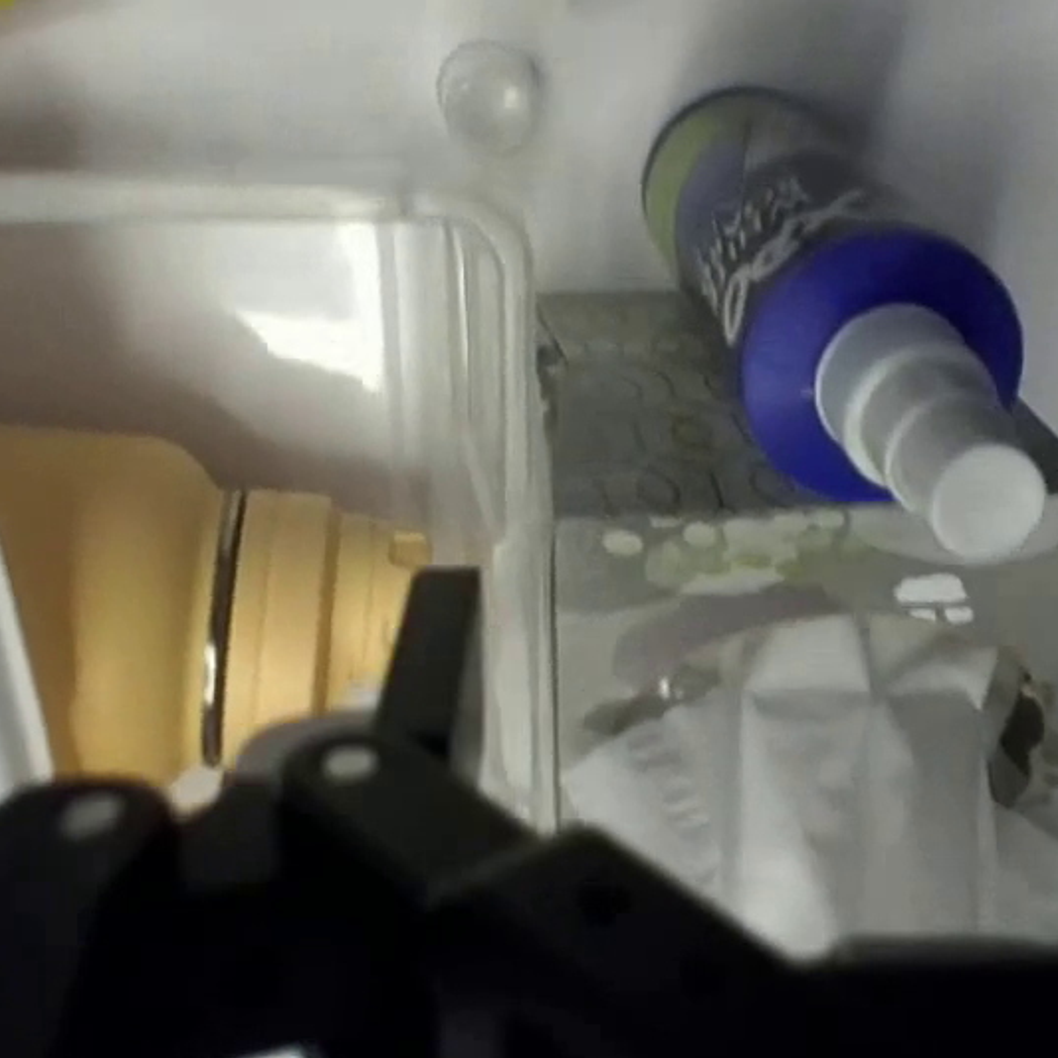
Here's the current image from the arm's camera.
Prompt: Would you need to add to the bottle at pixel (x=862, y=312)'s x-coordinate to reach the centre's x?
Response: No

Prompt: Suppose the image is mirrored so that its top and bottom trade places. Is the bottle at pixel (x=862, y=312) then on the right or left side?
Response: Right

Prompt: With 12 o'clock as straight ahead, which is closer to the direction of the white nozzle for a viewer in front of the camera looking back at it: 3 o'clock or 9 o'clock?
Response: 9 o'clock

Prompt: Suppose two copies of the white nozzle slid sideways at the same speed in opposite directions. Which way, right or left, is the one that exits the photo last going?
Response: Left

